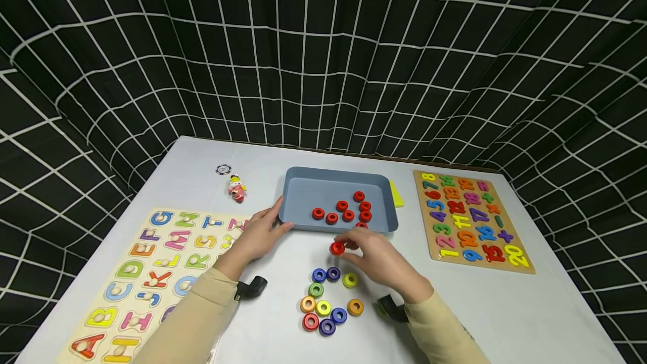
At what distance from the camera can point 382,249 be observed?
378 mm

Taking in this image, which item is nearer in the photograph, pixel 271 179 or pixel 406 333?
pixel 406 333

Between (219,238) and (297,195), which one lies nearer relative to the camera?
(219,238)

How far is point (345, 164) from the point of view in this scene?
0.700m

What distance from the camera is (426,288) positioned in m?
0.350

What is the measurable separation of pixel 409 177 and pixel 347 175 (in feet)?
0.596

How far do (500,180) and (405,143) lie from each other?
1.042ft

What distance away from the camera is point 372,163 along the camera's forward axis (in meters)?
0.723

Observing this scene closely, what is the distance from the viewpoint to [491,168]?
767mm

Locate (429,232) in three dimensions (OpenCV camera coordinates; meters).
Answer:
(0.264, 0.134, 0.570)

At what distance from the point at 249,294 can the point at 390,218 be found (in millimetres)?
363

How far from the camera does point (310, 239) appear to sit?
0.536 meters

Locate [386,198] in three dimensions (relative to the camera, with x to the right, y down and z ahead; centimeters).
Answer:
(17.9, 4.9, 62.7)

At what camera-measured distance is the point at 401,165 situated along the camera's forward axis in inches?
28.71

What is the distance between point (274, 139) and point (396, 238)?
0.451 m

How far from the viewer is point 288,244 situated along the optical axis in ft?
1.705

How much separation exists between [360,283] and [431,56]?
536 mm

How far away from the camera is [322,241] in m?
0.535

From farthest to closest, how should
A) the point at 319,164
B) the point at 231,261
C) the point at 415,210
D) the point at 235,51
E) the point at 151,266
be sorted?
1. the point at 319,164
2. the point at 415,210
3. the point at 235,51
4. the point at 151,266
5. the point at 231,261

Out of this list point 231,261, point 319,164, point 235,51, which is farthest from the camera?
point 319,164

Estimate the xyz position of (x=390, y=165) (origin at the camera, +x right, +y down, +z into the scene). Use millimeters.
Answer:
(218, -55, 725)

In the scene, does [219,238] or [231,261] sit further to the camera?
[219,238]

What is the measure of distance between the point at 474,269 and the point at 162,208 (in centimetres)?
70.0
